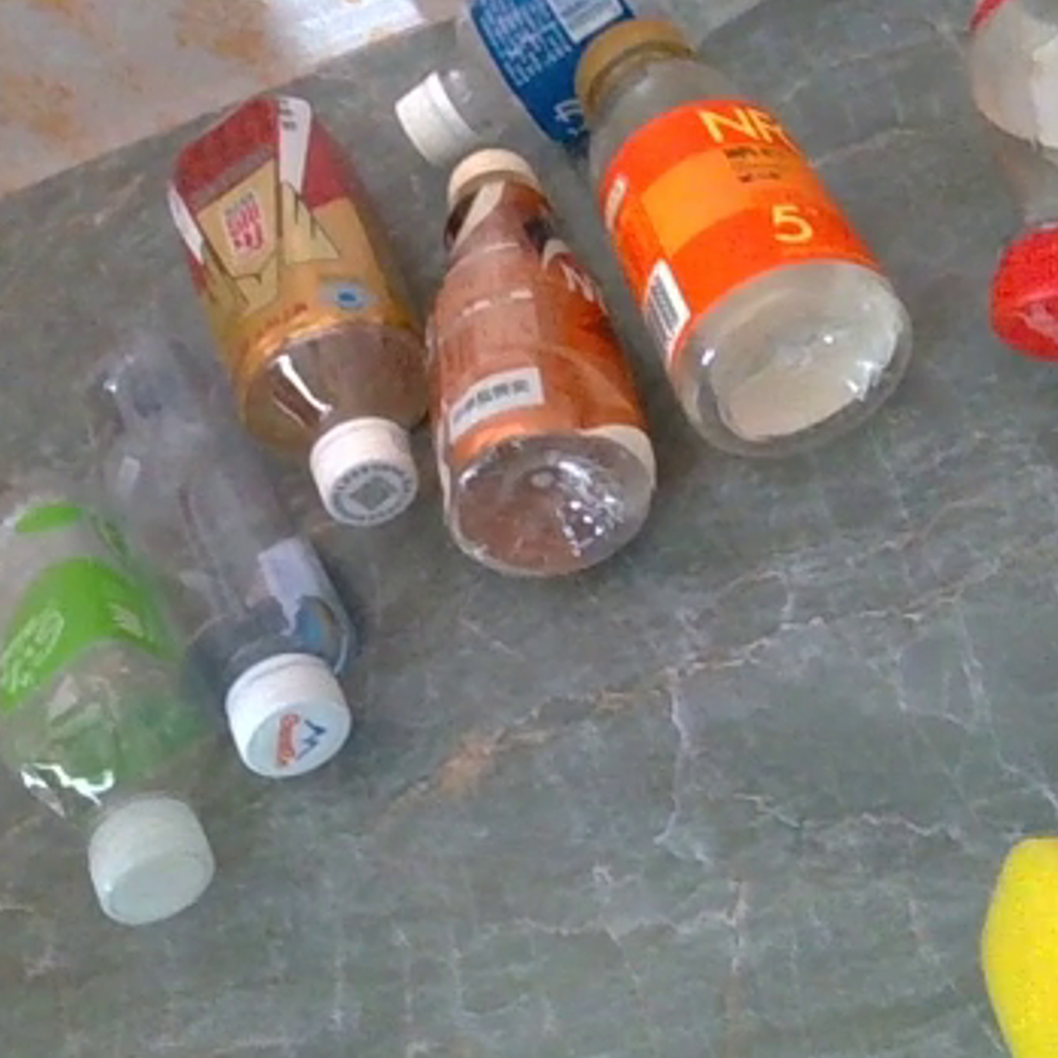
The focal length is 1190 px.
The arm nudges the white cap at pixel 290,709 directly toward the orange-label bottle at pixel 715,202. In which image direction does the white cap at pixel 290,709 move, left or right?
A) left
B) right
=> B
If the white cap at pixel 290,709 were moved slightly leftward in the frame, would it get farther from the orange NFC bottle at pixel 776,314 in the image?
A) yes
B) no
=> A
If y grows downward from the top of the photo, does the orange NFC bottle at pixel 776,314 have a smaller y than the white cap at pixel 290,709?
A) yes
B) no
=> A
